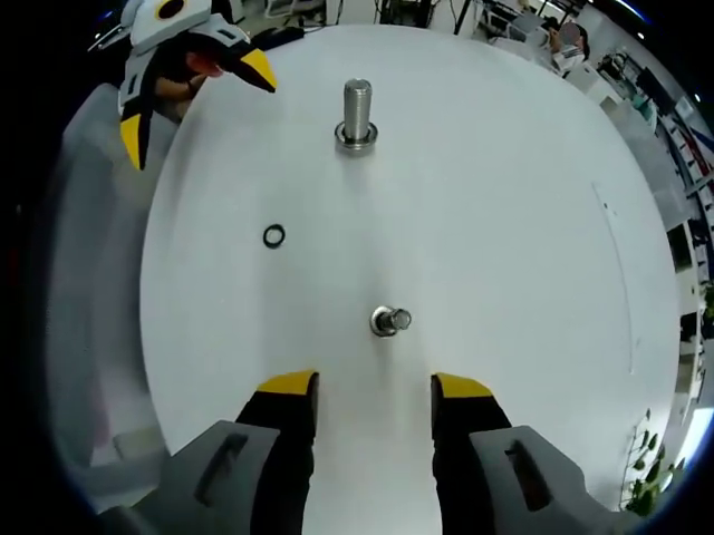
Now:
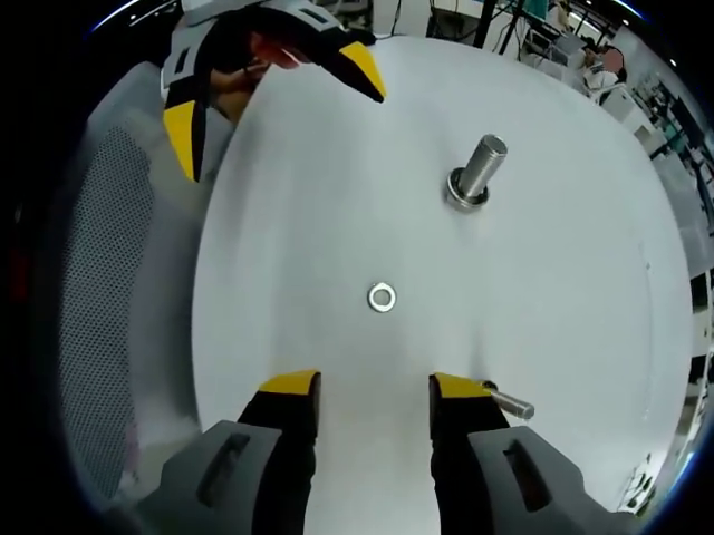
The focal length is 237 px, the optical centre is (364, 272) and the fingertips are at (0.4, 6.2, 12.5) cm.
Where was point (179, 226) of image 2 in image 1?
[131, 215]
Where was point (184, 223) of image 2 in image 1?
[133, 213]
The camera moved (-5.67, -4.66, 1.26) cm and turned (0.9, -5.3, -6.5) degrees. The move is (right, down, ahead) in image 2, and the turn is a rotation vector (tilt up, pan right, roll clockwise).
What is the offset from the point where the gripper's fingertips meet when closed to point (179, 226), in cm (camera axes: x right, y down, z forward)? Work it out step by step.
In image 1: (131, 215)
Lens distortion: too large to triangulate
Estimated depth ≈ 16.9 cm
Right of the camera ≈ -17.5 cm
Down from the camera ≈ -4.3 cm
From the fingertips = (right, down, depth) − fingertips = (-17.5, -4.3, 16.9) − (0.4, 6.2, 12.5) = (-17.9, -10.5, 4.4) cm
Would closing now pinch that exact spot? no
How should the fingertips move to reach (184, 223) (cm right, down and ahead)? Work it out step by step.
In image 1: (133, 213)
Lens distortion: too large to triangulate
Estimated depth ≈ 17.3 cm
Right of the camera ≈ -17.1 cm
Down from the camera ≈ -4.7 cm
From the fingertips = (right, down, depth) − fingertips = (-17.1, -4.7, 17.3) − (0.4, 6.2, 12.5) = (-17.5, -10.9, 4.8) cm
Would closing now pinch that exact spot? no
